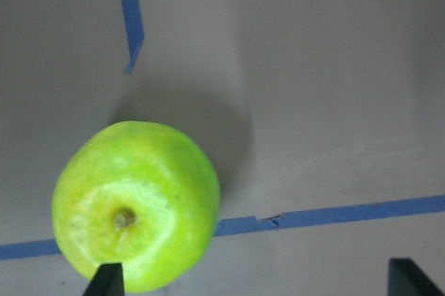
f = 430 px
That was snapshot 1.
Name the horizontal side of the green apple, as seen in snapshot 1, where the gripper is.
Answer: right
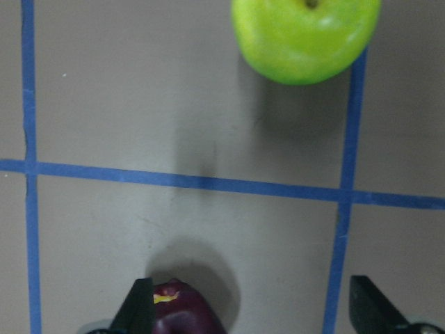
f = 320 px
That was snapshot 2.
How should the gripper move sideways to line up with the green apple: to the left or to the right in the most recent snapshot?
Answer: right
